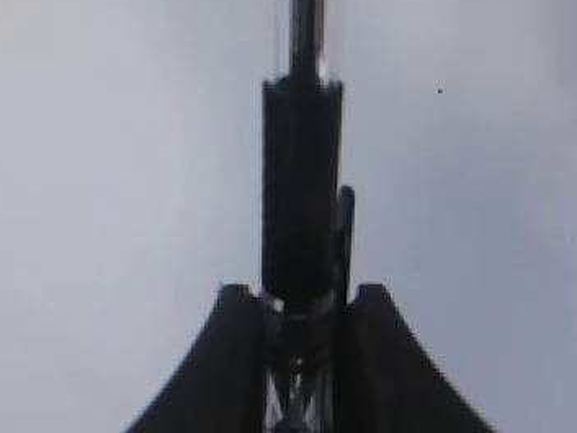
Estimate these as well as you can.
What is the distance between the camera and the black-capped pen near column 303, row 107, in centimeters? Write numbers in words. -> Ten centimetres
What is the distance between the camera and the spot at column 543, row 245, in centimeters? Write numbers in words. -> Twenty-four centimetres
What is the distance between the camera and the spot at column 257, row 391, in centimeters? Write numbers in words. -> Ten centimetres
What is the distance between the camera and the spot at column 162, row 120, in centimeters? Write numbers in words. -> Twenty-two centimetres
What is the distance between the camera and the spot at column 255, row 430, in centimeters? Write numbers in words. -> Nine centimetres
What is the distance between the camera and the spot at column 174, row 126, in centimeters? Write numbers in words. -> Twenty-two centimetres
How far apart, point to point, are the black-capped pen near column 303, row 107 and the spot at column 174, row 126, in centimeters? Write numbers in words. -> Thirteen centimetres
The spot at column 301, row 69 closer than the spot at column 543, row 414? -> Yes
